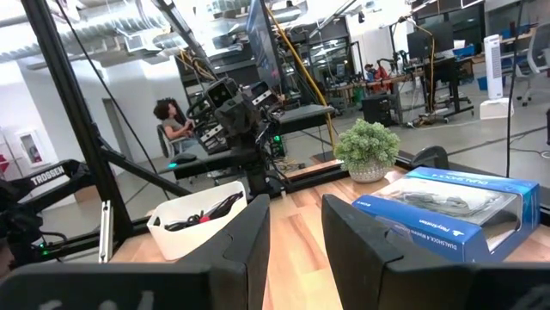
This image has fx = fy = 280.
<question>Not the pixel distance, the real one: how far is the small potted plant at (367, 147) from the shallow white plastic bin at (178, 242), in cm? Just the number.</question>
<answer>43.6</answer>
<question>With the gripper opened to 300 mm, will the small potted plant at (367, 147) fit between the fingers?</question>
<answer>yes</answer>
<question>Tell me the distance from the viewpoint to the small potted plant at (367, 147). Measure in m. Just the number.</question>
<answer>0.612</answer>
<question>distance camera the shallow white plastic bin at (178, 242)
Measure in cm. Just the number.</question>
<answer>51.8</answer>
